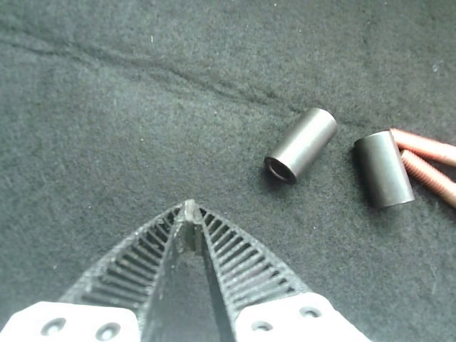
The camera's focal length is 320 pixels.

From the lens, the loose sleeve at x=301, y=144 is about 13 cm away.
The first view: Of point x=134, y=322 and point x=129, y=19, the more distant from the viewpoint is point x=129, y=19.
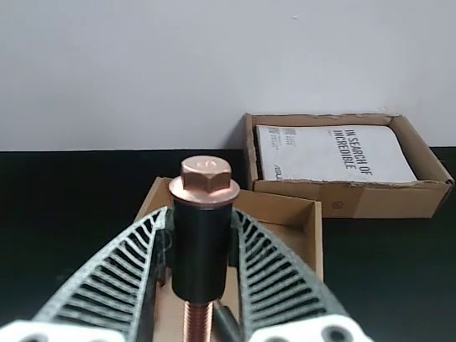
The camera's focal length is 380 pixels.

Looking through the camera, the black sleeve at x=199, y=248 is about 13 cm away.
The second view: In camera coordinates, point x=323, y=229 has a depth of 37 cm.
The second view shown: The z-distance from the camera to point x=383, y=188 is 35 cm.
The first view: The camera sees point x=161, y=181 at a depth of 14 cm.
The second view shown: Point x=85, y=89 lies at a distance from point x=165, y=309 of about 25 cm.
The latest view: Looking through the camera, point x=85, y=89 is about 41 cm away.
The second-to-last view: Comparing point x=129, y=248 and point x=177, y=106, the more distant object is point x=177, y=106.
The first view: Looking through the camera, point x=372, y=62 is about 17 cm away.
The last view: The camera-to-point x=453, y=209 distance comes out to 40 cm.
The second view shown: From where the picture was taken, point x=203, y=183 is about 12 cm away.
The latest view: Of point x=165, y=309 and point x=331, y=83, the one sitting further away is point x=331, y=83.
